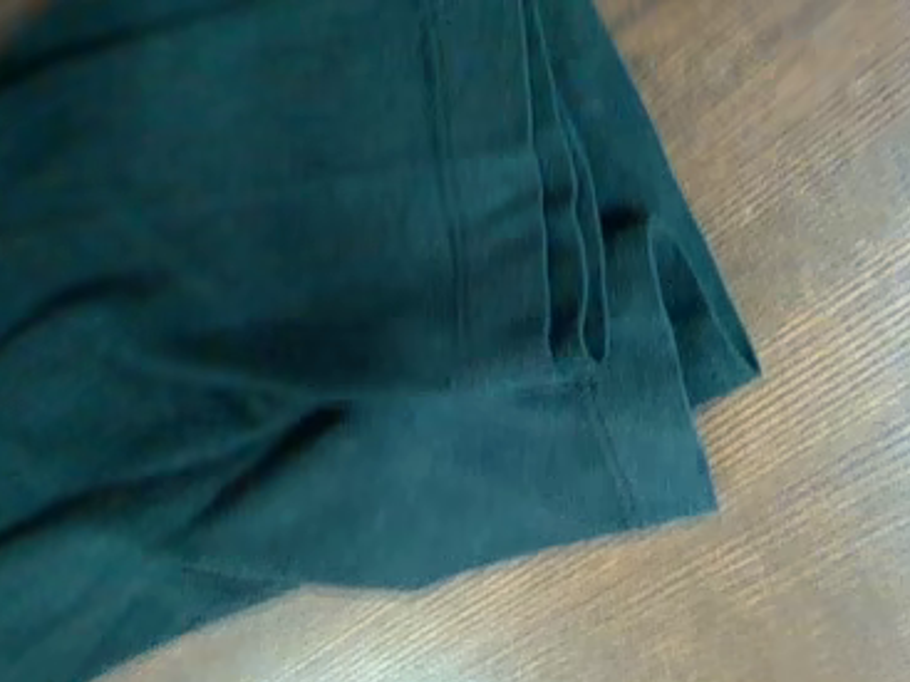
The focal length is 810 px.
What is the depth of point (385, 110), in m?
0.195
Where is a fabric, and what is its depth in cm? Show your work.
Position in the image: (251, 321)
Opposite edges: (9, 50), (210, 618)
Span in pixels = sqrt((210 - 9)^2 + (618 - 50)^2) = 603 px
Real span: about 17.3 cm
Distance from the camera = focal length * real span / span in pixels = 810 * 17.3 / 603 = 23.2 cm
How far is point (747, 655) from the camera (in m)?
0.221
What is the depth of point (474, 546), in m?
0.226
